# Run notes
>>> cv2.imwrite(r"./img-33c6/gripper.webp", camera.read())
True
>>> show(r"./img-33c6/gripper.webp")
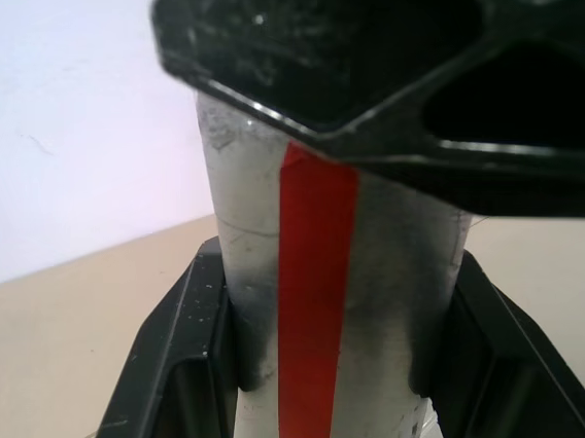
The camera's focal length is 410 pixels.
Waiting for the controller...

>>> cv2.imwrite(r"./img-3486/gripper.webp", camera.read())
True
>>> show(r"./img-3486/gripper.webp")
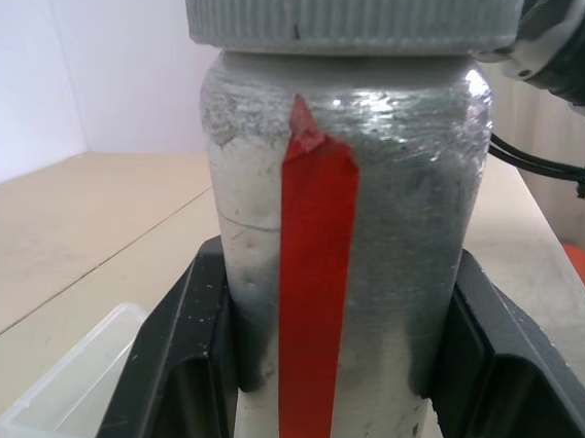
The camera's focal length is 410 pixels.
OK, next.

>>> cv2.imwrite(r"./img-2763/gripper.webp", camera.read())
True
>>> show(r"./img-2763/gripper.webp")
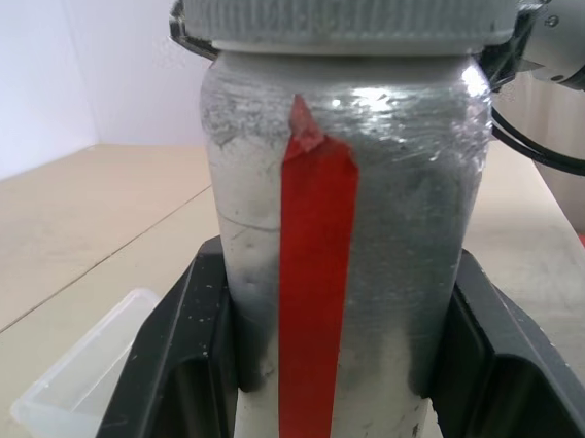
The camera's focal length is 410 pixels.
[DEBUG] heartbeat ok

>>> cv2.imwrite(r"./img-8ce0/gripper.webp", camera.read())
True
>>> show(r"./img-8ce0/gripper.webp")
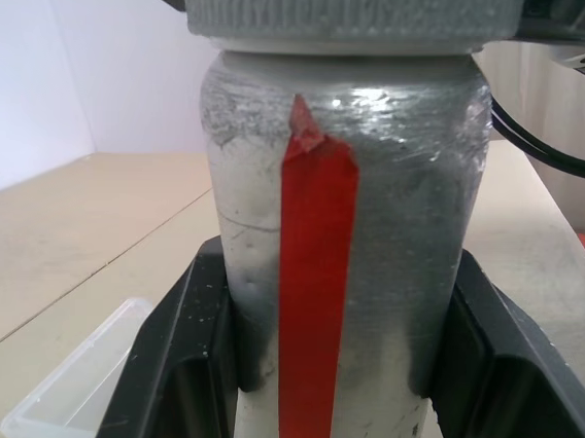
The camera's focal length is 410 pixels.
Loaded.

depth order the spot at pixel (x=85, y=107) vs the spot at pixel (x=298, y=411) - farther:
spot at pixel (x=85, y=107)
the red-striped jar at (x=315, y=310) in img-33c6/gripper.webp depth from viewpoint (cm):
6.2
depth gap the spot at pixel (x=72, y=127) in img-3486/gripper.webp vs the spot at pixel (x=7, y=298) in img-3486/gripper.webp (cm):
42.4
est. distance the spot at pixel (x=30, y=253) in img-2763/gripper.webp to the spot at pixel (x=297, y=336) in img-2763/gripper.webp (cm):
42.7
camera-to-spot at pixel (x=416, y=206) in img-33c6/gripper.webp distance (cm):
5.5
